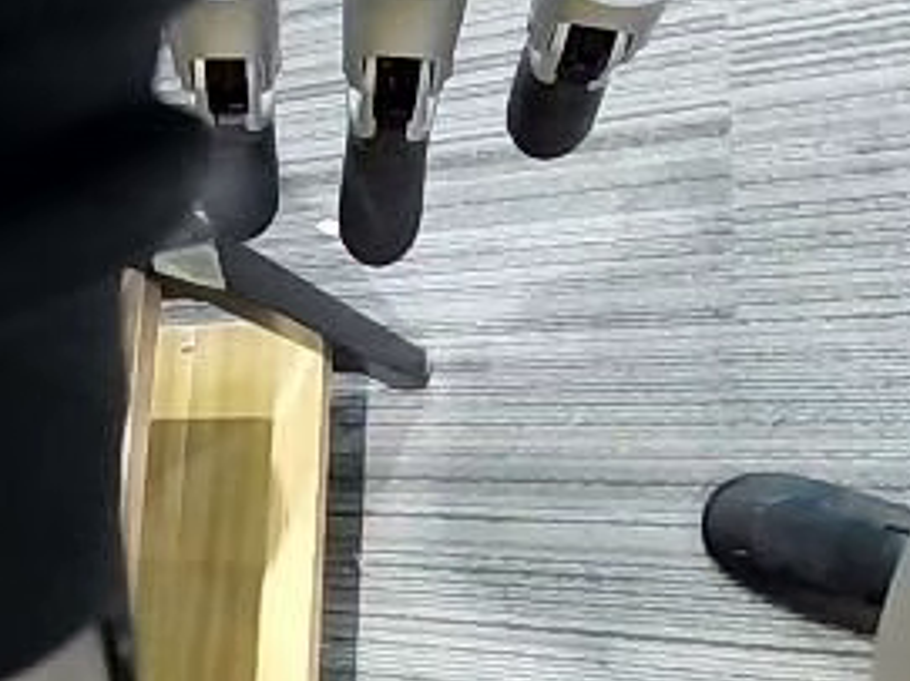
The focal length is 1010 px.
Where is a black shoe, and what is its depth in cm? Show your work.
Location: (807, 541)
Opposite edges: (778, 602), (822, 486)
Apparent span = √((822 - 778)² + (602 - 486)²) = 124 px
True span ≈ 6.4 cm
Distance from the camera = focal length · true span / apparent span = 1010 · 6.4 / 124 = 52.1 cm
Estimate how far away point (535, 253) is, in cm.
62.3
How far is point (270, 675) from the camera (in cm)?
53.3
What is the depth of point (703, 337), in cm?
56.8
